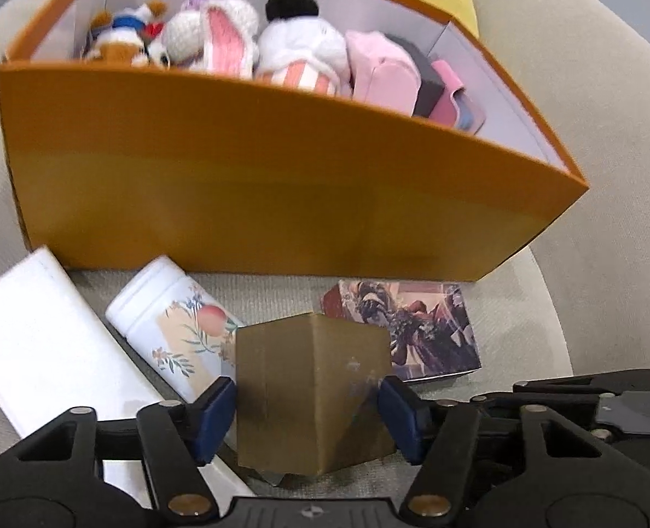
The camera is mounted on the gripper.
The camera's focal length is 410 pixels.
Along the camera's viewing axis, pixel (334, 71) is 25.3 centimeters out.
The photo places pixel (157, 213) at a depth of 16.3 centimeters.
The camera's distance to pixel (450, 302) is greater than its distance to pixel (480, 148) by 7.6 centimeters.
